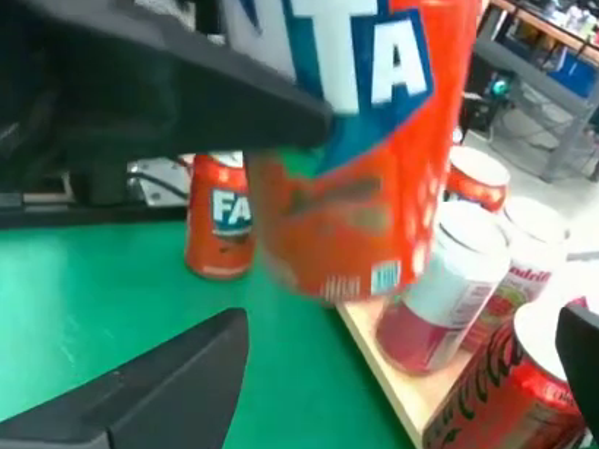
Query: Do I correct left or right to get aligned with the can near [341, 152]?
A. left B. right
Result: A
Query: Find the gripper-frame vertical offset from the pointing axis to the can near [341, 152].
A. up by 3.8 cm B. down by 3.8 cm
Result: A
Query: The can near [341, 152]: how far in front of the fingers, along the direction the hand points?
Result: 1.8 cm
